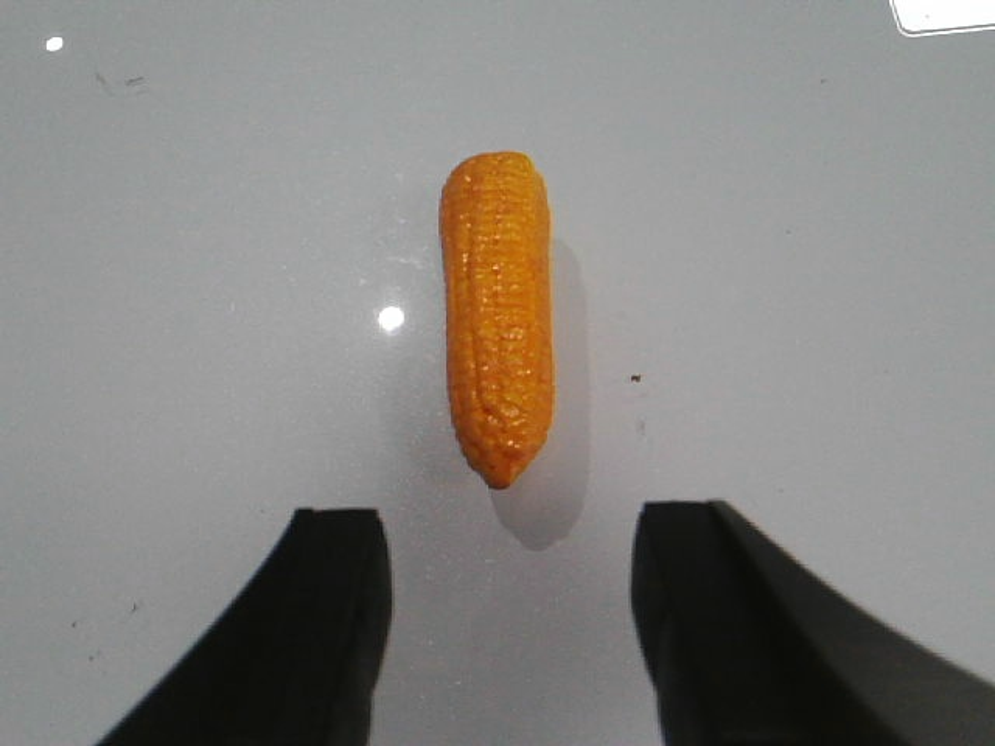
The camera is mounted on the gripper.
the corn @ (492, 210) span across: 4 centimeters
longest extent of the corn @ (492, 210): 13 centimeters
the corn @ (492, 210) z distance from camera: 29 centimeters
